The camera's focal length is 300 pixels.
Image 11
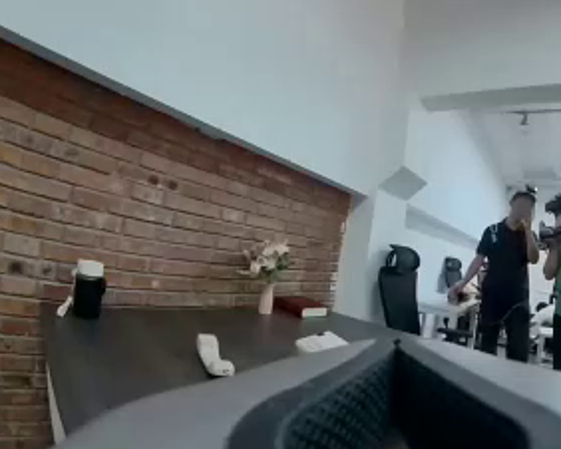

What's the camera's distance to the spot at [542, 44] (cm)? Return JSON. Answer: {"estimate_cm": 107.0}
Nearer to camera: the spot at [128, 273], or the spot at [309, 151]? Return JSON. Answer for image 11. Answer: {"estimate": "spot at [128, 273]"}
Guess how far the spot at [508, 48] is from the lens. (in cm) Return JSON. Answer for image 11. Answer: {"estimate_cm": 122.9}
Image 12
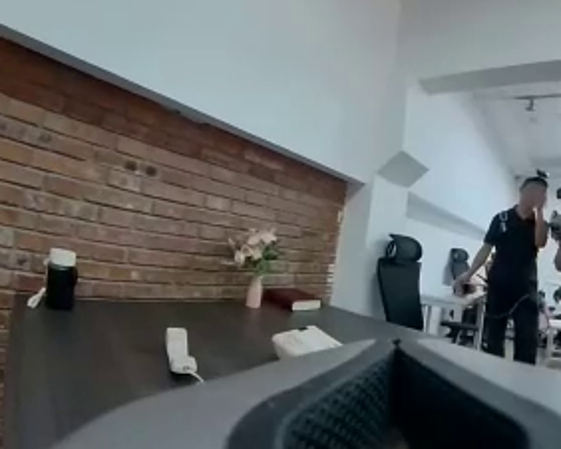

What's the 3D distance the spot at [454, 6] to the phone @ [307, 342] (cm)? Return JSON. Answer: {"estimate_cm": 207.0}
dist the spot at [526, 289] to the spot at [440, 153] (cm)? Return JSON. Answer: {"estimate_cm": 139.9}
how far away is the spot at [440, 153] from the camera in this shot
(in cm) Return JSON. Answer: {"estimate_cm": 236.1}
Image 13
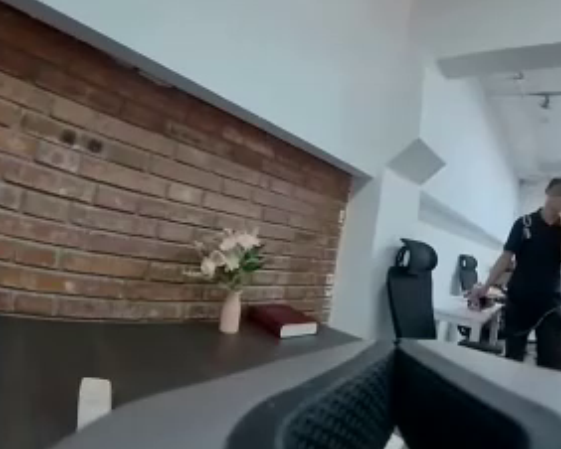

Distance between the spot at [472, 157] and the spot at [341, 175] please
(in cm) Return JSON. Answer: {"estimate_cm": 189.6}
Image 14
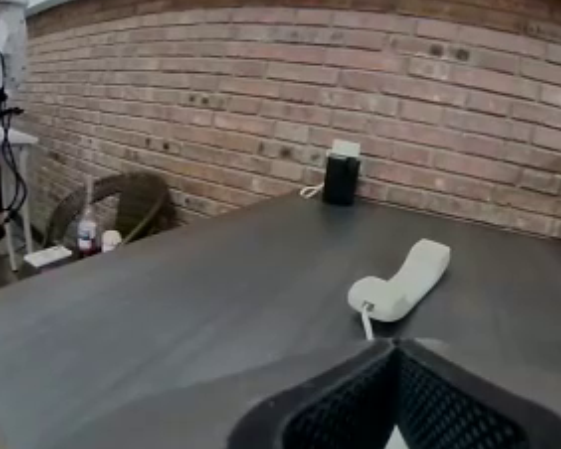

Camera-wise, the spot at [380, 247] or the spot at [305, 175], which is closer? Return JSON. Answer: {"estimate": "spot at [380, 247]"}
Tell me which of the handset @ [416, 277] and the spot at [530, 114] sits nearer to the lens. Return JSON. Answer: {"estimate": "handset @ [416, 277]"}
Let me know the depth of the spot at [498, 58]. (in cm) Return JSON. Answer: {"estimate_cm": 54.7}
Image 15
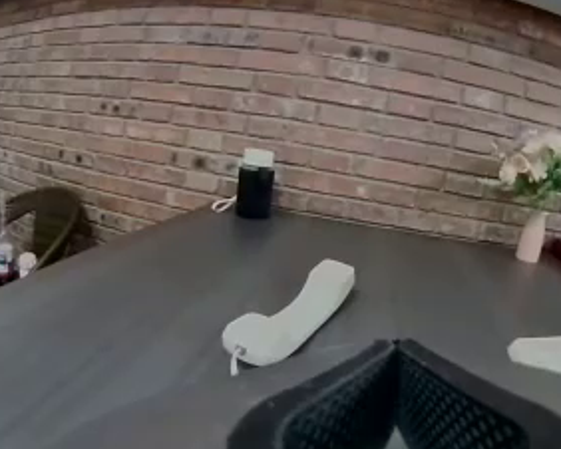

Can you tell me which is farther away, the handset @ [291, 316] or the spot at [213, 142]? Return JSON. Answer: {"estimate": "spot at [213, 142]"}
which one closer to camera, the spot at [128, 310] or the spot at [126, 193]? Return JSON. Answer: {"estimate": "spot at [128, 310]"}
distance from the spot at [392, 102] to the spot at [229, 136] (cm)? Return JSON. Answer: {"estimate_cm": 45.1}
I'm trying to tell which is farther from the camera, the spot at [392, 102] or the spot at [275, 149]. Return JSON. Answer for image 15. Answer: {"estimate": "spot at [275, 149]"}
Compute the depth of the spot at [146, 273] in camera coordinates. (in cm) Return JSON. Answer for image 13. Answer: {"estimate_cm": 90.9}
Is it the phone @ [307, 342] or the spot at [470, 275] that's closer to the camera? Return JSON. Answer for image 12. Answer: {"estimate": "phone @ [307, 342]"}
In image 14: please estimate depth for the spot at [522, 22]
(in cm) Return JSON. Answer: {"estimate_cm": 48.7}
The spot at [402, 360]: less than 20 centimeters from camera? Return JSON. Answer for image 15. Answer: {"estimate": true}
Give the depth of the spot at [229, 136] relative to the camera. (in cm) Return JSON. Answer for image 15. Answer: {"estimate_cm": 83.5}
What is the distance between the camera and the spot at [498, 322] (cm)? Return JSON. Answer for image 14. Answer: {"estimate_cm": 27.1}
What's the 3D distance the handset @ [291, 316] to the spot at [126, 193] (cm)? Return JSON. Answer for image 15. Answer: {"estimate_cm": 86.3}
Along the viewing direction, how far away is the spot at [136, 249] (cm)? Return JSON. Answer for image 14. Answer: {"estimate_cm": 40.3}
